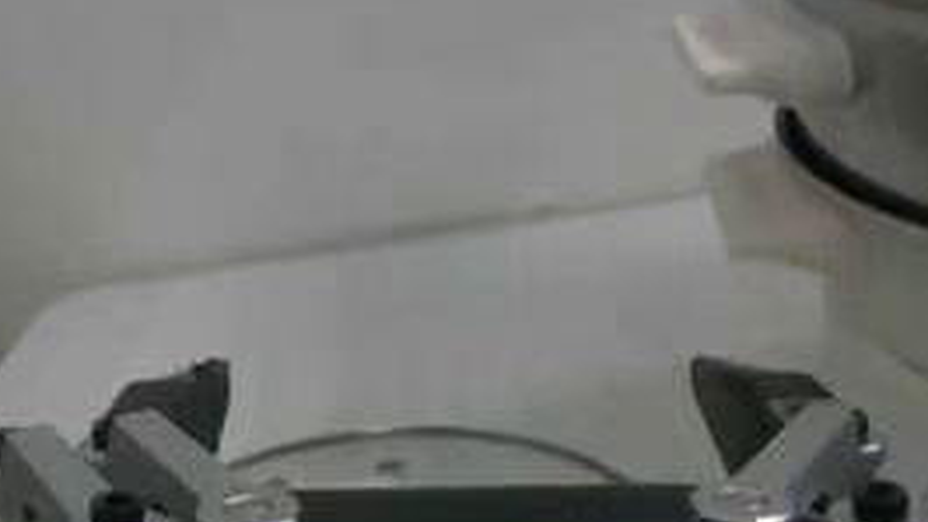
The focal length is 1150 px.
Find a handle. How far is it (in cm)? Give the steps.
Pixel: (761, 50)
Endpoints: (681, 47), (845, 47)
Span in the image = 845 - 681 = 164 px
Real span ≈ 5.2 cm
Distance from the camera = focal length · real span / span in the image = 1150 · 5.2 / 164 = 36.5 cm
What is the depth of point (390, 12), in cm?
72.7
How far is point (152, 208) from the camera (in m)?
0.773
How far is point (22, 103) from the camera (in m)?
0.754
